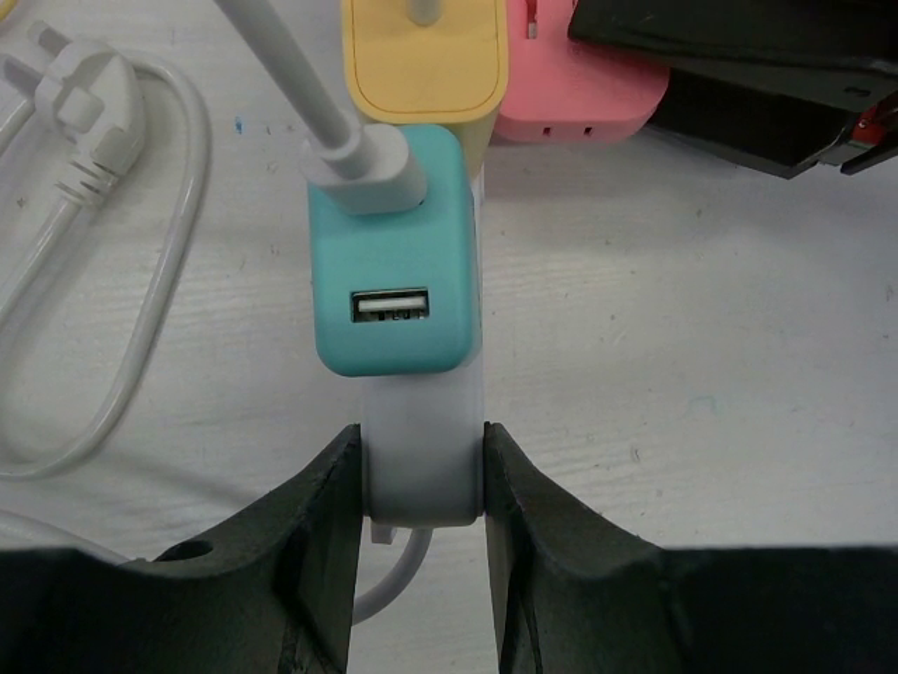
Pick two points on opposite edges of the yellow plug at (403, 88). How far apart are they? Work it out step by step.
Physical size ≈ 3.3 cm
Edges: (348, 88), (505, 88)
Size in pixels = 505 − 348 = 157 px
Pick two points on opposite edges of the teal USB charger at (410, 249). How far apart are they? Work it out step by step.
Physical size ≈ 3.1 cm
Edges: (311, 255), (476, 246)
Size in pixels = √((476 − 311)² + (255 − 246)²) = 165 px
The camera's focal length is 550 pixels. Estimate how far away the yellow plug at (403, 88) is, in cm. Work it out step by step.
Distance from the camera = focal length × physical size / size in pixels = 550 × 3.3 / 157 = 11.6 cm
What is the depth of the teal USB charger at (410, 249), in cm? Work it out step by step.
Distance from the camera = focal length × physical size / size in pixels = 550 × 3.1 / 165 = 10.3 cm
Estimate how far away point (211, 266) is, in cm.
19.6
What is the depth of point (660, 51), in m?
0.142
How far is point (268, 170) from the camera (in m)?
0.200
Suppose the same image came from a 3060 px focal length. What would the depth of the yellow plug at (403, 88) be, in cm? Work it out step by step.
Distance from the camera = focal length × physical size / size in pixels = 3060 × 3.3 / 157 = 64.3 cm
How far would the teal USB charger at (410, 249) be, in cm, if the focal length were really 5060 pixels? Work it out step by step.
Distance from the camera = focal length × physical size / size in pixels = 5060 × 3.1 / 165 = 95.1 cm
